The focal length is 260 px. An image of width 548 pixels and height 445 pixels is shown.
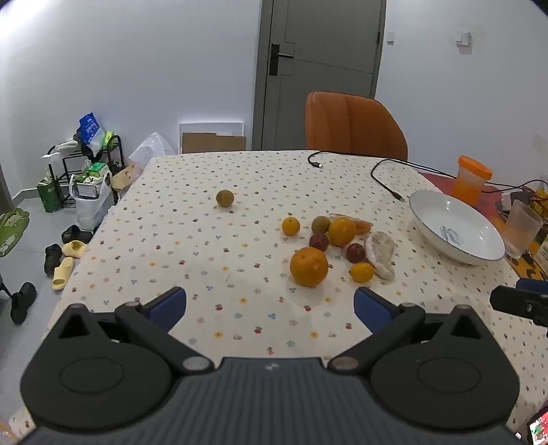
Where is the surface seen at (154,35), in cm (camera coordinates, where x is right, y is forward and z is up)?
(-77.7, 119.4, 128.4)

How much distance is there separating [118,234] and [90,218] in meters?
1.450

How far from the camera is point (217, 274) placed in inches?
10.92

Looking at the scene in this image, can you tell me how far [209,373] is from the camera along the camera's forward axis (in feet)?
0.183

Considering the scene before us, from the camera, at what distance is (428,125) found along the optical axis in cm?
113.0

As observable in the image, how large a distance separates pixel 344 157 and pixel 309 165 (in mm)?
133

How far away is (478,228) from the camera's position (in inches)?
14.64

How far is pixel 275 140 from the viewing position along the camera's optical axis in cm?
176.0

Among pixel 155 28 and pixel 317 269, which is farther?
pixel 155 28

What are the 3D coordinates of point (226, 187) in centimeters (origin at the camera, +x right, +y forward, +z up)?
(-7.9, 44.5, 7.3)

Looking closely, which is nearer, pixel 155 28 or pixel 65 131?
pixel 155 28

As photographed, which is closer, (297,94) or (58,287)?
(58,287)

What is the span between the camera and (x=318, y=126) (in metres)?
0.669

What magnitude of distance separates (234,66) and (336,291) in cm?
165.9

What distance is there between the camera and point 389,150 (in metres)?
0.833

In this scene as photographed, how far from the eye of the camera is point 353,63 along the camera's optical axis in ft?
4.835

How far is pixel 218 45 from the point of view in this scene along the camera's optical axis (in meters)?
1.326

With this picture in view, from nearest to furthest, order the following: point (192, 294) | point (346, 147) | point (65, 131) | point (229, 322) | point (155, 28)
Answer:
point (229, 322) → point (192, 294) → point (346, 147) → point (155, 28) → point (65, 131)

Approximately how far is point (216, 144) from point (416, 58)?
56.74 inches

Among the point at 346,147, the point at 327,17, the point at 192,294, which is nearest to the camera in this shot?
the point at 192,294

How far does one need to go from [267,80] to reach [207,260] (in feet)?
5.225

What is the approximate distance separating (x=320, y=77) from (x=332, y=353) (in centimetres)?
178.3

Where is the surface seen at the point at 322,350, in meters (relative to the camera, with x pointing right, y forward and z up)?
(0.046, 0.208, -0.110)
